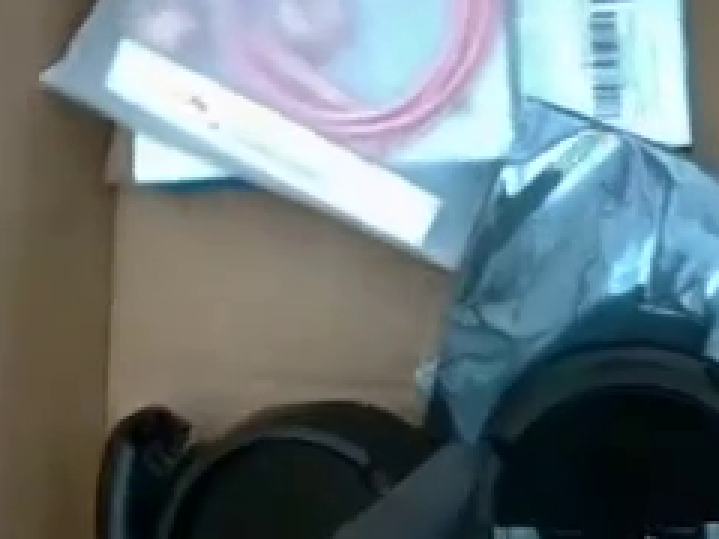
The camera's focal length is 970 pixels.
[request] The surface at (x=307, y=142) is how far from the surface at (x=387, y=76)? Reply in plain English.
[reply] roughly 2.4 cm
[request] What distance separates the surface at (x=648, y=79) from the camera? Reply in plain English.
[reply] That's 22.2 cm.
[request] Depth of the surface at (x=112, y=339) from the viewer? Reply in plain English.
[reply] Its depth is about 27.7 cm.
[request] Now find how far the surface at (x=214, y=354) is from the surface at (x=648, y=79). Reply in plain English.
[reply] Just about 13.2 cm.
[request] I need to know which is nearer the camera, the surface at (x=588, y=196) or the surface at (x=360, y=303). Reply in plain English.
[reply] It looks like the surface at (x=588, y=196) is nearer.
